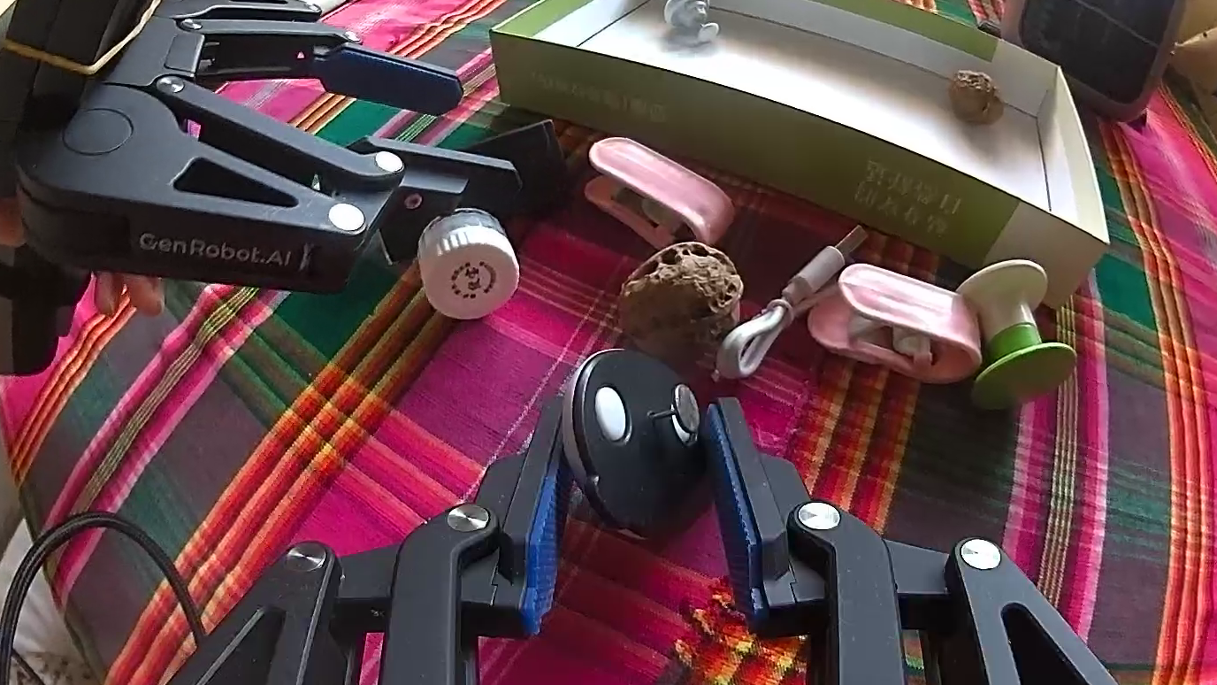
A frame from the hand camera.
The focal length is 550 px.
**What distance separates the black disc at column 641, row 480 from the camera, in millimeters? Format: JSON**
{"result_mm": 99}

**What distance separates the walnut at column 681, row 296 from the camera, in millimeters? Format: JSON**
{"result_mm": 130}

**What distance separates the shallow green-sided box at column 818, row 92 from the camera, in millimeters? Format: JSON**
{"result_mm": 232}

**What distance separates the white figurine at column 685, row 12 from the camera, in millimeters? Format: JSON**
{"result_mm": 255}

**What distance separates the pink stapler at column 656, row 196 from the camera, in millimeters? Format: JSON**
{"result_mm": 156}

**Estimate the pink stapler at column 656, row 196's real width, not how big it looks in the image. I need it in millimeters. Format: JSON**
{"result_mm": 25}

